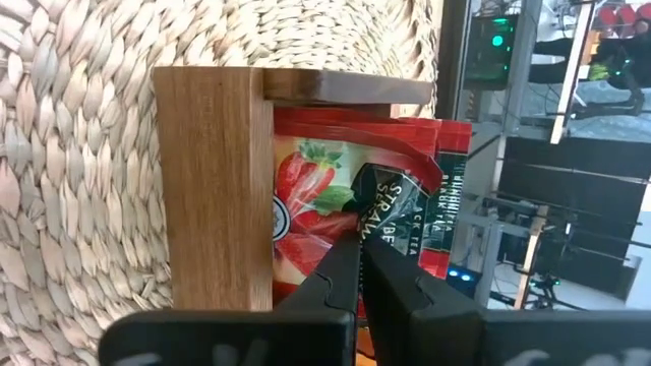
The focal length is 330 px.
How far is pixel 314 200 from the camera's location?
10.3 cm

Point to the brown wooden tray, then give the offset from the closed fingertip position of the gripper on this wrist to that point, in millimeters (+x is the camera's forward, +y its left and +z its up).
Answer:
[213, 183], offset (-15, 43, 19)

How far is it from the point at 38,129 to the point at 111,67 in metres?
0.026

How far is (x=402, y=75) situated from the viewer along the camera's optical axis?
0.244 metres

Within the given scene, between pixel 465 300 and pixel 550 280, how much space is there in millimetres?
3907

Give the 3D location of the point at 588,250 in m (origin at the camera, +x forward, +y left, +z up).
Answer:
(3.009, -2.416, -0.606)

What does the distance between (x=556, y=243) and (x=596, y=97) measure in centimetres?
142.1

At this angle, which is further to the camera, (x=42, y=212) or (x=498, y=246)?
(x=498, y=246)

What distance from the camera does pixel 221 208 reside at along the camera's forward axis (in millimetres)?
95

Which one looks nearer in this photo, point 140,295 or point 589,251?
point 140,295

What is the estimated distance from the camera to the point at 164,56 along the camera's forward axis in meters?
0.108

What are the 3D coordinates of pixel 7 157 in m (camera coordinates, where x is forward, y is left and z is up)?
(0.083, 0.081, 0.007)

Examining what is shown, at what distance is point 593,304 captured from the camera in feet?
10.118

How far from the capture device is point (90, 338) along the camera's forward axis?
0.108m

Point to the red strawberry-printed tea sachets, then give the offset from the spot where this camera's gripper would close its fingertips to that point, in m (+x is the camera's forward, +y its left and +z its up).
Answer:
(336,203), offset (-0.006, 0.007, 0.013)

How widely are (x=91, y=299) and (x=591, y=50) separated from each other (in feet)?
9.538

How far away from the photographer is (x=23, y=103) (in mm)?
84

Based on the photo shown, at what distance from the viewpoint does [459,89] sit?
30.9cm

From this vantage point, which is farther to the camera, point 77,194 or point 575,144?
point 575,144
